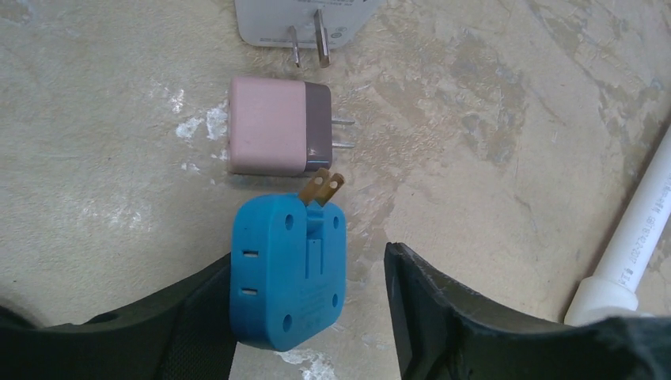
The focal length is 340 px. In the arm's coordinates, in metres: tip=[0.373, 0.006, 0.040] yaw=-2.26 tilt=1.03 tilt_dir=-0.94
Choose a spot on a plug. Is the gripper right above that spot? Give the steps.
Plug: at (290, 226)
Going straight down, the gripper lands at: (322, 248)
Offset right in the picture ≈ -0.021 m
Offset up in the picture ≈ 0.008 m
Picture right, in the arm's axes = (cos(yaw), sin(yaw)) = (cos(-2.26), sin(-2.26)) = (-0.636, -0.772)
Picture up, in the arm's axes = (-sin(yaw), cos(yaw)) = (0.772, -0.636)
Move = offset right × picture right + offset up × picture up = -0.021 × (-0.636, -0.772) + 0.008 × (0.772, -0.636) = (0.020, 0.011) m
Goal = tip + move = (0.373, 0.006) + (0.020, 0.011) = (0.393, 0.017) m
Distance to move = √(0.020² + 0.011²) = 0.023 m
Lined up (within 0.02 m)? 0.023 ≥ 0.02, so no
